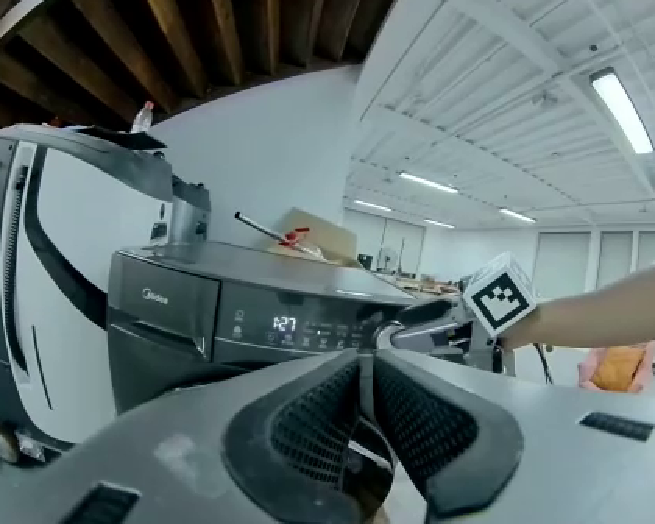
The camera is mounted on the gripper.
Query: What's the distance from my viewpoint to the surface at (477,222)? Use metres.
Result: approximately 4.818 metres
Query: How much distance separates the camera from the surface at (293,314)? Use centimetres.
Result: approximately 35.7 centimetres
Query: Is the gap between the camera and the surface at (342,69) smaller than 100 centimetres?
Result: nope
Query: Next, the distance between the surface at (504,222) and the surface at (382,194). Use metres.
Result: approximately 2.919 metres
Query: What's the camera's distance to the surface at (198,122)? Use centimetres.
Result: approximately 145.5 centimetres
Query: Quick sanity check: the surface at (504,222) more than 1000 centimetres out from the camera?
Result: nope
